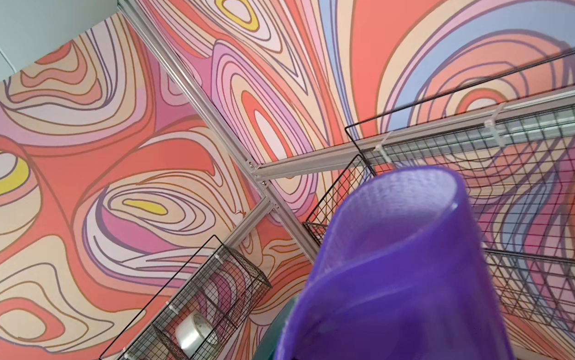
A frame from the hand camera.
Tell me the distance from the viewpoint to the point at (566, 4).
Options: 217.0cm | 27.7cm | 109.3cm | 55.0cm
27.7cm
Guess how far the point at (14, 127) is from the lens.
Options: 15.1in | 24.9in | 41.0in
24.9in
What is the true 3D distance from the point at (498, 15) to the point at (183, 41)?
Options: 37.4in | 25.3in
25.3in
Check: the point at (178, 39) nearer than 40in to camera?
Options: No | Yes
Yes
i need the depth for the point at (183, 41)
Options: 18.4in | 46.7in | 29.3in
29.3in
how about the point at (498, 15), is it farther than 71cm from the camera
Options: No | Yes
No
